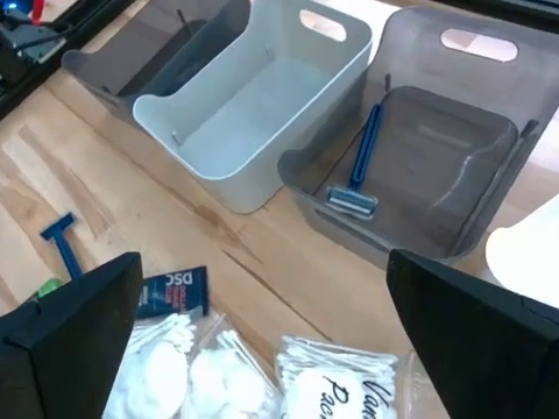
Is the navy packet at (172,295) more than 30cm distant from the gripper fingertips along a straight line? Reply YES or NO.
NO.
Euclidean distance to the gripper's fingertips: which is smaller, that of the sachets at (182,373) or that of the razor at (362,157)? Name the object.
The sachets.
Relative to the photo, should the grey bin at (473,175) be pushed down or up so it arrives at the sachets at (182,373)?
Down.
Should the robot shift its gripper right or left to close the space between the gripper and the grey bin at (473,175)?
Right.
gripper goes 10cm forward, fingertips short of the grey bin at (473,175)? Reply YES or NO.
YES.
